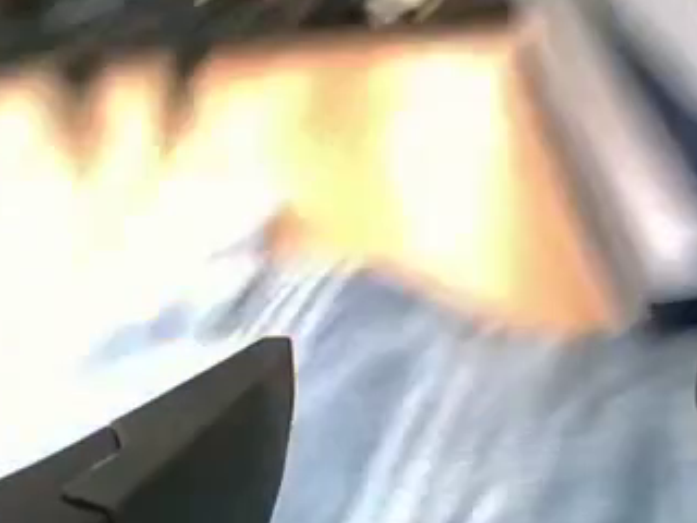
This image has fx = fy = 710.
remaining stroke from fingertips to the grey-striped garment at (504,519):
140 mm
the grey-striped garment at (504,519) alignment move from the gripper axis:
right 17 mm and down 150 mm
